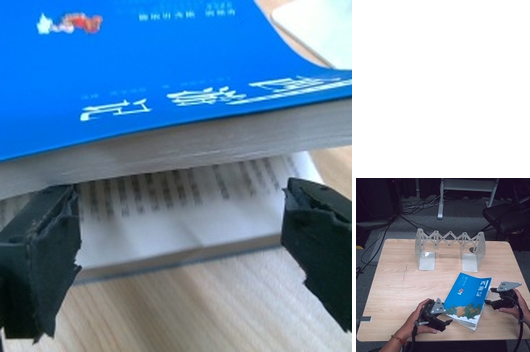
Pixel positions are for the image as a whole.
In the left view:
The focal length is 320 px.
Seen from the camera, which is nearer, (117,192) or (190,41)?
(117,192)

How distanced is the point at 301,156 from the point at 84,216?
0.396 ft

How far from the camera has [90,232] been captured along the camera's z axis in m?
0.147

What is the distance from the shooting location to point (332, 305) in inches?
3.11

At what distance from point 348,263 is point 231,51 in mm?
143

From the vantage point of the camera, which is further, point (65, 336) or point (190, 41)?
point (190, 41)

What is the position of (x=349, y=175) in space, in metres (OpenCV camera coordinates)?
(0.095, 0.000, 0.181)

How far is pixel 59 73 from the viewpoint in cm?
15.9

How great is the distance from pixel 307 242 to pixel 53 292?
6.6 cm

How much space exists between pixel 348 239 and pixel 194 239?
0.285 ft

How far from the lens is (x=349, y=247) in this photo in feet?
0.236

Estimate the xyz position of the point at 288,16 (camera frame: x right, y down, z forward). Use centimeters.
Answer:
(8.2, -11.7, 23.8)

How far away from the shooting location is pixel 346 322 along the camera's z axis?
2.90 inches

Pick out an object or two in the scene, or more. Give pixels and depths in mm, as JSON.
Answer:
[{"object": "book", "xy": [138, 73], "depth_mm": 166}]

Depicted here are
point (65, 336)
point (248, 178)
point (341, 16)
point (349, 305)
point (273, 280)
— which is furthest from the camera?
point (341, 16)

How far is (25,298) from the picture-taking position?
6.4cm

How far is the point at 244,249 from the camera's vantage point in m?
0.154

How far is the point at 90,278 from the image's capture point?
13.8cm
